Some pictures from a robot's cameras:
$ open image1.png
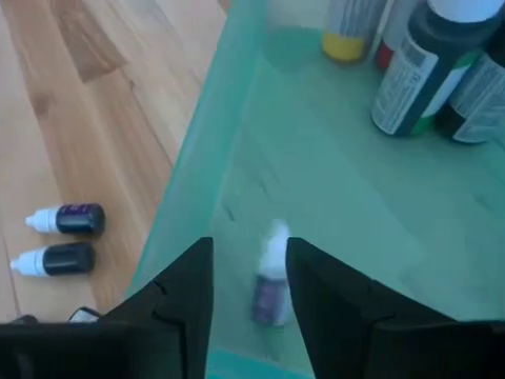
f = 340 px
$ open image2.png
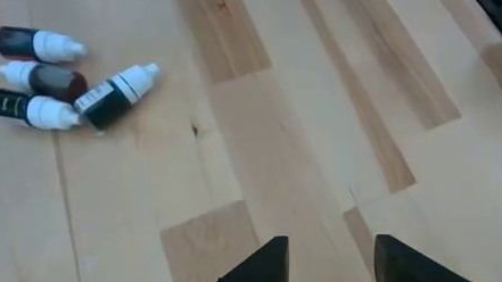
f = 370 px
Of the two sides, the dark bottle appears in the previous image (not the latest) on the left.
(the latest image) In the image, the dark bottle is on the left.
